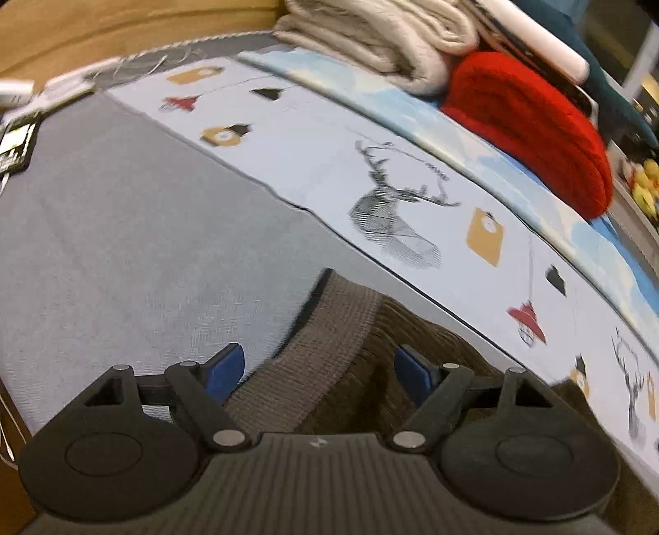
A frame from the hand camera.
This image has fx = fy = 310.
**Question:** Please compute the straight-line distance between the brown pants at (329,362) and the point at (365,319).
(A) 41 mm
(B) 24 mm
**Answer:** A

**Question:** Is the patterned sheet at (312,164) nearer to the camera than the point at (365,319), or the other way round?
(A) the point at (365,319)
(B) the patterned sheet at (312,164)
**Answer:** A

**Question:** Pick the farther one: the point at (167,334) or the brown pants at (329,362).
(A) the brown pants at (329,362)
(B) the point at (167,334)
**Answer:** B

**Question:** From where this photo was taken, how far away is the point at (169,78)?
(A) 886 mm
(B) 467 mm
**Answer:** B

**Question:** Which object lies further away from the lens, the point at (200,469) or the point at (370,336)?
(A) the point at (200,469)
(B) the point at (370,336)
**Answer:** B

**Question:** Given 900 mm, is the point at (538,201) nearer the camera than that?
(A) Yes
(B) No
**Answer:** A

